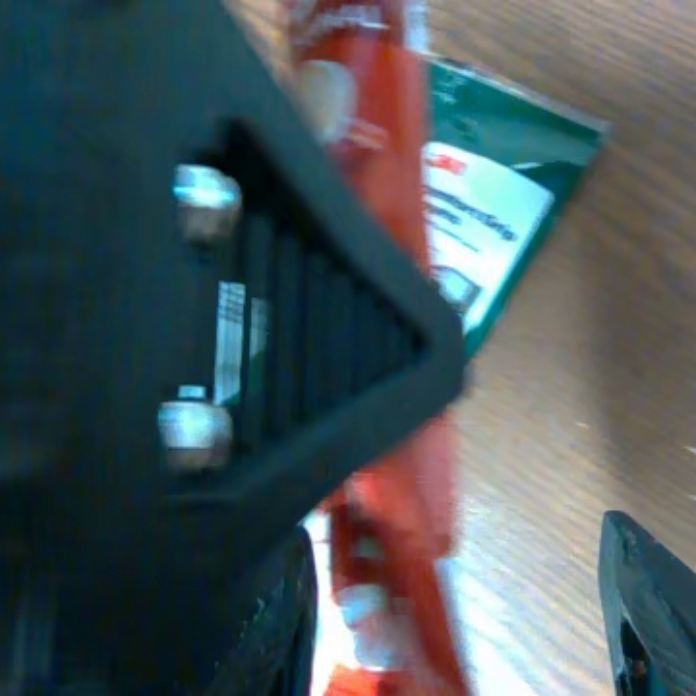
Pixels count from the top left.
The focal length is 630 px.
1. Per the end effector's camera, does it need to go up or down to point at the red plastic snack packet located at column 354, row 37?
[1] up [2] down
1
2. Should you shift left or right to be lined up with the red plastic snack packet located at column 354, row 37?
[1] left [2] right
1
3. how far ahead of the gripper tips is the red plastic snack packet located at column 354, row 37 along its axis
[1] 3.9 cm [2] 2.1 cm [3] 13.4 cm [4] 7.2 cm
1
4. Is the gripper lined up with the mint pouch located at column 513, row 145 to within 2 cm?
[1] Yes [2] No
2
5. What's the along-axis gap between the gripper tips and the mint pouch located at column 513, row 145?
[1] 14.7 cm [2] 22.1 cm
2
